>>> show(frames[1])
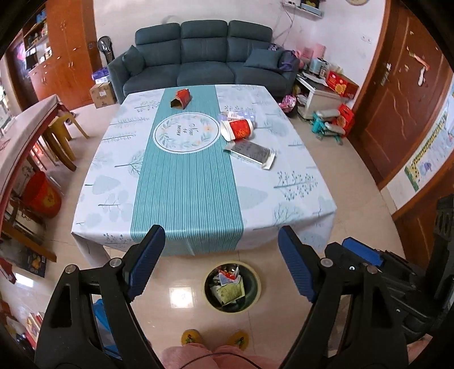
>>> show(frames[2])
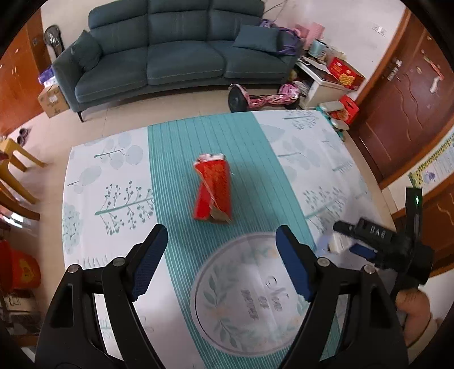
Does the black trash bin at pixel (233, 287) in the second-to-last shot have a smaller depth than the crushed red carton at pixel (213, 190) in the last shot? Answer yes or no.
no
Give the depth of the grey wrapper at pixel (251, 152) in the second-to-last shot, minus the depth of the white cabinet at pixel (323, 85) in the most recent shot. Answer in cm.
-78.9 cm
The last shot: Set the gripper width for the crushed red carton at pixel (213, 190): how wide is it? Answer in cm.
4.5 cm
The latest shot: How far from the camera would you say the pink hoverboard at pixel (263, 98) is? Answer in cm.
131.7 cm
